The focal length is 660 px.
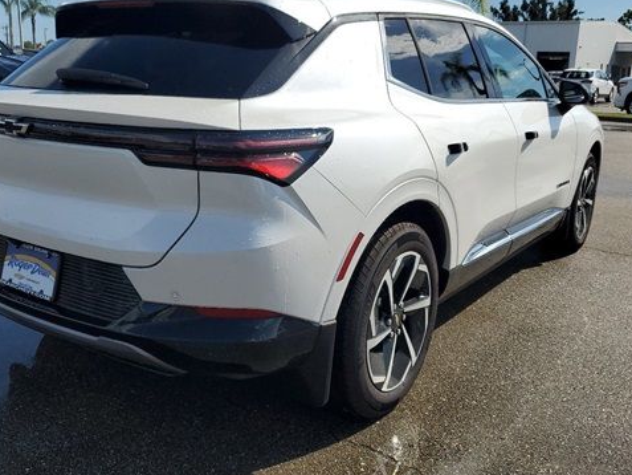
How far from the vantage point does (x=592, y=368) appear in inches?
135

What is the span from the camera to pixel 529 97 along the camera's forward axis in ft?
13.5

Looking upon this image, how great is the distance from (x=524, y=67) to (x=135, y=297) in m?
3.12

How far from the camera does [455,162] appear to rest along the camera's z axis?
3013 mm

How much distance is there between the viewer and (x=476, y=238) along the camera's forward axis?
11.1 ft

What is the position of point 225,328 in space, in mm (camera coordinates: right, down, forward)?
(-296, 297, 2154)

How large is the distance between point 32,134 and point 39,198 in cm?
24

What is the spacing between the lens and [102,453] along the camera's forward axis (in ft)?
8.31

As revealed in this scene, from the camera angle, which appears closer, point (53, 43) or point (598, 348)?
point (53, 43)

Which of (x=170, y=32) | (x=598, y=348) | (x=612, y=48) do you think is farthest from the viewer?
(x=612, y=48)

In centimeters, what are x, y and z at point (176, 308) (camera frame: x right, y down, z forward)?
(-46, 23, 216)

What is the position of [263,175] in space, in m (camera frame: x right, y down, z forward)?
(-0.17, -0.20, 2.08)

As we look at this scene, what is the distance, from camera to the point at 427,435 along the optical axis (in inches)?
109

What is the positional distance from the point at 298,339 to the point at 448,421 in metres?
0.99

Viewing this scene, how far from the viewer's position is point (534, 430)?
285 centimetres

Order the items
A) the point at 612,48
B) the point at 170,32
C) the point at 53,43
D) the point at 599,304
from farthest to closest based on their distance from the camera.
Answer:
the point at 612,48
the point at 599,304
the point at 53,43
the point at 170,32

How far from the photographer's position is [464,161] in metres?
3.10

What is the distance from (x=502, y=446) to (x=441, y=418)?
0.94 feet

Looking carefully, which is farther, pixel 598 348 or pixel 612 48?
pixel 612 48

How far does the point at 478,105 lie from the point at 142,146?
1.93 meters

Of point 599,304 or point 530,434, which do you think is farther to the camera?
point 599,304

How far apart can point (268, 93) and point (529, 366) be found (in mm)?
2069

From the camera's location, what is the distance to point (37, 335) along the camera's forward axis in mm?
3484
